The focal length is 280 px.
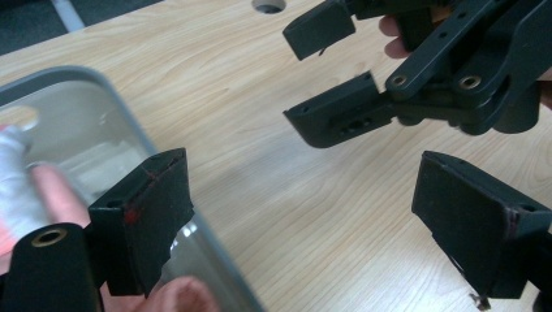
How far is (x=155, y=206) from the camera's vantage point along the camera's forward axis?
0.253 ft

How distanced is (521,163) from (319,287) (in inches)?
10.19

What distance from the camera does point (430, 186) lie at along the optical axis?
0.293ft

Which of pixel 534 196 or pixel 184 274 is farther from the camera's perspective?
pixel 534 196

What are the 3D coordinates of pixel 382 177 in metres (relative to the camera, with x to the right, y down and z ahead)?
(0.105, 0.021, 0.280)

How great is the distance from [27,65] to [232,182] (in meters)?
0.281

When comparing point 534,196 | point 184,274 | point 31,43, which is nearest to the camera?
point 184,274

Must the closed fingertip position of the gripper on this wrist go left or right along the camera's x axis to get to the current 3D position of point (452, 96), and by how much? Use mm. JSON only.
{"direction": "right", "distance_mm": 50}

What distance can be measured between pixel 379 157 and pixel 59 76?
28.6 cm

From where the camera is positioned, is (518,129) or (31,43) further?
(31,43)

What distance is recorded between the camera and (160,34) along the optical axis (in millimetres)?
363

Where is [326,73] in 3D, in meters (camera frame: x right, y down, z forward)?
(0.061, -0.102, 0.346)

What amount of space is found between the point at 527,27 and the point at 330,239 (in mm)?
196

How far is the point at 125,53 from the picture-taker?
0.342 metres

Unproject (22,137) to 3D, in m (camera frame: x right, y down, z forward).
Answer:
(-0.152, -0.012, 0.168)

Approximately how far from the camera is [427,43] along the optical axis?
106mm

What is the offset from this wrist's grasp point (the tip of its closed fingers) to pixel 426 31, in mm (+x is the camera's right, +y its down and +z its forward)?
(73, -76, 40)

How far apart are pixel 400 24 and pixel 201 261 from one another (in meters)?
0.217

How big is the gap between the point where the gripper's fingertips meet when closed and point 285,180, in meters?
0.159

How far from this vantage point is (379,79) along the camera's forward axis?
0.347 m

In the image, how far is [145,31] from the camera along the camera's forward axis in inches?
14.31

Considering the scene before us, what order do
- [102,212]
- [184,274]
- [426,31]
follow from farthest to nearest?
[184,274] → [426,31] → [102,212]

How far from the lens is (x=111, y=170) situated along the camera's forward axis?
261 mm

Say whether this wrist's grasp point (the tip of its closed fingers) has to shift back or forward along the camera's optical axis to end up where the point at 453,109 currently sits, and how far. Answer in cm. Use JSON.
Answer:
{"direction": "back", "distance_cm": 1.9}

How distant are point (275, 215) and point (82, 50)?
0.308m

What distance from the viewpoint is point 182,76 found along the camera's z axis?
0.330 meters
